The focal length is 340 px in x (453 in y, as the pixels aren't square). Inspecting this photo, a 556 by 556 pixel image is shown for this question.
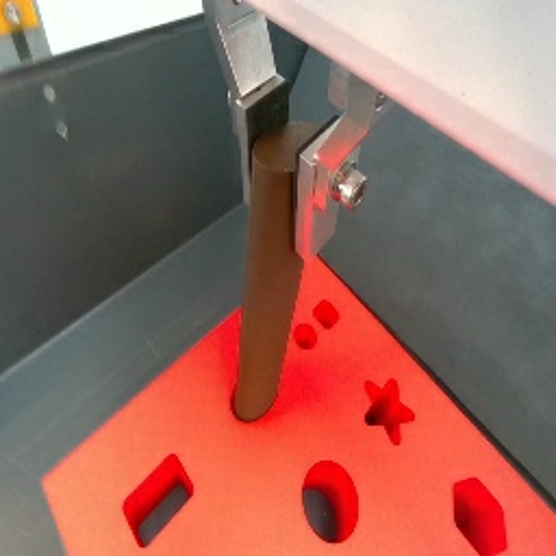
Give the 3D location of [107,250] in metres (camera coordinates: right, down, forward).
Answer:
(-0.141, -0.018, 0.290)

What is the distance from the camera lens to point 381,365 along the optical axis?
0.254 meters

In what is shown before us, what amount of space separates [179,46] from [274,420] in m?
0.232

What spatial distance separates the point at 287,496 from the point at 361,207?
22.4 cm

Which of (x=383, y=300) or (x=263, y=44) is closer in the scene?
(x=263, y=44)

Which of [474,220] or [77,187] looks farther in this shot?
[474,220]

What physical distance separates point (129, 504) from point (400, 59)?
21.1 centimetres

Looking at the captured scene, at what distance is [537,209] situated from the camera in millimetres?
277

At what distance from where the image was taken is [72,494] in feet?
0.610

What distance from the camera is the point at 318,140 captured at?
11.6 centimetres

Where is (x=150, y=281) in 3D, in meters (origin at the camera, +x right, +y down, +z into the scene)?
(-0.115, 0.002, 0.322)

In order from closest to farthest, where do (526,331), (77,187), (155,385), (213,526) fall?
(213,526)
(155,385)
(77,187)
(526,331)

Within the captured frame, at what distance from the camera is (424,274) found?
1.032 ft

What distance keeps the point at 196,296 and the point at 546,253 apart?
0.984 ft

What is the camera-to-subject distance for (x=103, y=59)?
0.787ft

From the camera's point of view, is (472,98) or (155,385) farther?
(155,385)

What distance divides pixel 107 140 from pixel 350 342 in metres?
0.221

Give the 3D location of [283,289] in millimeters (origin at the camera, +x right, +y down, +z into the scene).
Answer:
(5, 4, 151)

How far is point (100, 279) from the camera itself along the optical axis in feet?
0.963

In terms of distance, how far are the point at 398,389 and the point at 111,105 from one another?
0.266 meters

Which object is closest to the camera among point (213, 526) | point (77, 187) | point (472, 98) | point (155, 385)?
point (472, 98)

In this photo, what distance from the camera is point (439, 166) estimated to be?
312mm

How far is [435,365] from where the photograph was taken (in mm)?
306
